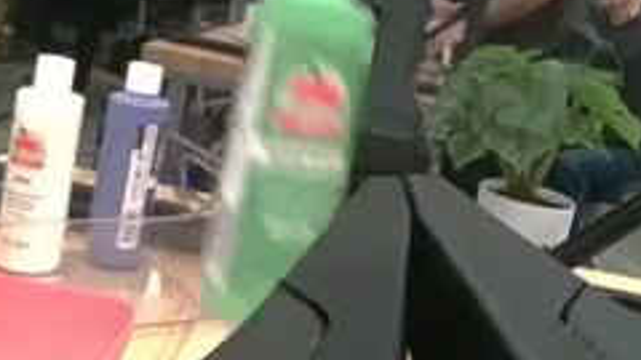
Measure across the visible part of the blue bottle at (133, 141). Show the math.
Actual span ≈ 16.6 cm
Edges: (107, 268), (150, 65)
Span in pixels = sqrt((150 - 107)^2 + (268 - 65)^2) = 208 px
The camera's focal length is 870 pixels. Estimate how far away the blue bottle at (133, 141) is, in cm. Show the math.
Distance = focal length * actual span / span in pixels = 870 * 16.6 / 208 = 69.4 cm
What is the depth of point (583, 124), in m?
0.83
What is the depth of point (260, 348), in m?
0.06
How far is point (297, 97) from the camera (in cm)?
30.9
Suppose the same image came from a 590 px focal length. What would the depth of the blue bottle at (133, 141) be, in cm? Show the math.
Distance = focal length * actual span / span in pixels = 590 * 16.6 / 208 = 47.1 cm
